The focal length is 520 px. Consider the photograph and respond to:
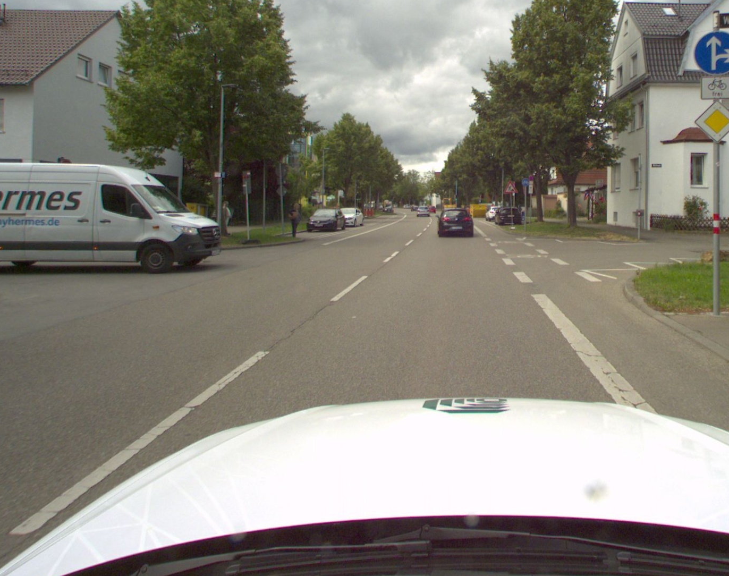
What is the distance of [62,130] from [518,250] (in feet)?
71.8

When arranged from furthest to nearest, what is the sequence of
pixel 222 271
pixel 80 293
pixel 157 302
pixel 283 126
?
pixel 283 126, pixel 222 271, pixel 80 293, pixel 157 302

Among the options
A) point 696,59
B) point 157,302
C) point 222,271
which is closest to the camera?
point 696,59

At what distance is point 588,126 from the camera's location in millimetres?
23984

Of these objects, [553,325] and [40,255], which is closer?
[553,325]

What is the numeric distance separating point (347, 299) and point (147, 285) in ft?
15.9

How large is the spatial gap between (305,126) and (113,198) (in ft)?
30.8

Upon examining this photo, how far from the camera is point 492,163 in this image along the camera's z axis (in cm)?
6057

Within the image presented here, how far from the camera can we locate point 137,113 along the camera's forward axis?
1947 centimetres

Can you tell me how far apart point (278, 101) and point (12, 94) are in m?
11.7

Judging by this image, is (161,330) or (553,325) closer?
(553,325)

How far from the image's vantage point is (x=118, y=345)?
21.8ft

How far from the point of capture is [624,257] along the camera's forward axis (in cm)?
1395

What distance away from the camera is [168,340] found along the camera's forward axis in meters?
6.69

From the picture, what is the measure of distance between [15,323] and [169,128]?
13.1m

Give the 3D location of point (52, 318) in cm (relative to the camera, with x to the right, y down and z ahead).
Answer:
(-428, 33, 841)

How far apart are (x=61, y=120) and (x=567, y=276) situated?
81.4 ft

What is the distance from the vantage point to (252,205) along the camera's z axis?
37769 mm

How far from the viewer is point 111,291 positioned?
35.6ft

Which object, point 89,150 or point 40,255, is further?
point 89,150

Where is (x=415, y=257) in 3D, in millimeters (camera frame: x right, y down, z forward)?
(1612, -882, 15296)

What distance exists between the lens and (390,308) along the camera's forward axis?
780 centimetres

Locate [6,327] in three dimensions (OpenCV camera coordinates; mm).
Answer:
(-4534, 409, 7873)
